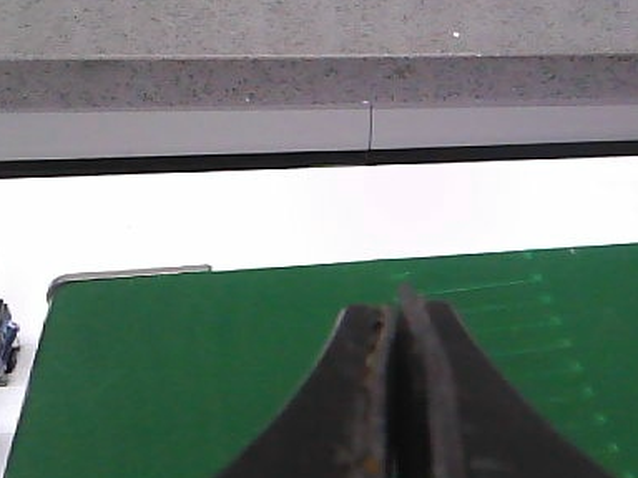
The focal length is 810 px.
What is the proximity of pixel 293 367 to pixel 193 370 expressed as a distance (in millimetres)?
44

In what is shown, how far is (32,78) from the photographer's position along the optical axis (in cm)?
56.0

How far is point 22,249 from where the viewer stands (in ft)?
1.803

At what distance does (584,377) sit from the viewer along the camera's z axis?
370 millimetres

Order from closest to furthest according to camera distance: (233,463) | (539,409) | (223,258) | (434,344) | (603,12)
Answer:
1. (233,463)
2. (434,344)
3. (539,409)
4. (223,258)
5. (603,12)

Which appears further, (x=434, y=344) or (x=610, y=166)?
(x=610, y=166)

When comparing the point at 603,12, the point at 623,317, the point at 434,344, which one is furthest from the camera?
the point at 603,12

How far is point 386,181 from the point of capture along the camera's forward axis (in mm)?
605

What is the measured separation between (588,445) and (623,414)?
0.025 m

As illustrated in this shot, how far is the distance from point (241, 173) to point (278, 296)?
217 mm

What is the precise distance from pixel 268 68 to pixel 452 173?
0.161 meters

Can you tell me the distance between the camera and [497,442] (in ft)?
0.257

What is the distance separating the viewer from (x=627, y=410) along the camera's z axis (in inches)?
13.98

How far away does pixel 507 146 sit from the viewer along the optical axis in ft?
2.052

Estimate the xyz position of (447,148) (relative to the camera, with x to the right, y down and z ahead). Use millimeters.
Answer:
(100, -70, 624)

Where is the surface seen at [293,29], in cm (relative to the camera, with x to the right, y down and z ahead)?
(-1.9, -15.3, 58.7)

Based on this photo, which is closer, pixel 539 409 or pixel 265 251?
pixel 539 409

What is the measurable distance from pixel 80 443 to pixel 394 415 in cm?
26.1

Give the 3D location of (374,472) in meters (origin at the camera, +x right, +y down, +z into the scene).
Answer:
(0.005, 0.021, 0.077)

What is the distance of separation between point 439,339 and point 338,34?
0.501 meters

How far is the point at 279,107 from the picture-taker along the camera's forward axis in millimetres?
586

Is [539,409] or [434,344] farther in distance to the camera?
[539,409]

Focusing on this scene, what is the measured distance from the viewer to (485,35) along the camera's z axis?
579 mm
